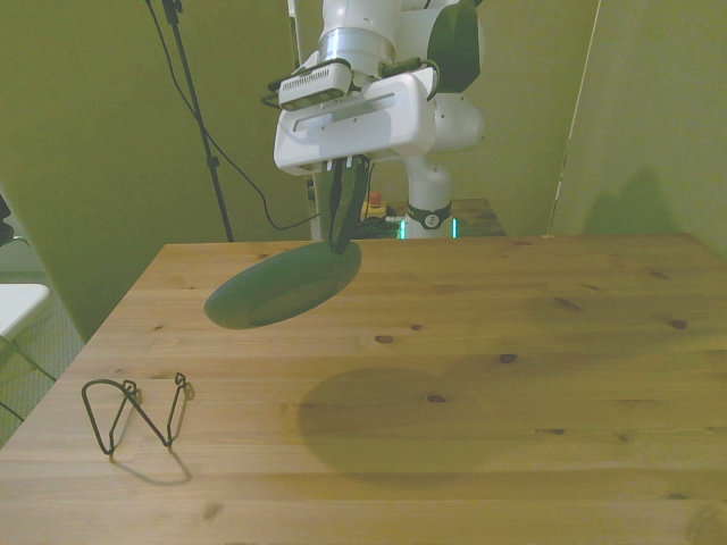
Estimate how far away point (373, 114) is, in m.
0.433
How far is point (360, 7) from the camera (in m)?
0.446
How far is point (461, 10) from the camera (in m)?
0.497
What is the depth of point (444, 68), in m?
0.513
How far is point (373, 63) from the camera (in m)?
0.442
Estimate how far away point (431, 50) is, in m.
0.507
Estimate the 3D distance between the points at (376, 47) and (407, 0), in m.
0.298
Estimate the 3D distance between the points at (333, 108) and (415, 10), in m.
0.173
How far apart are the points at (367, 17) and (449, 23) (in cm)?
10.8
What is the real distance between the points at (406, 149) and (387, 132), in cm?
2.7
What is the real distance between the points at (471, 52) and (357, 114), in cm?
17.3
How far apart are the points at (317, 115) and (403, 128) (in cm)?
12.4
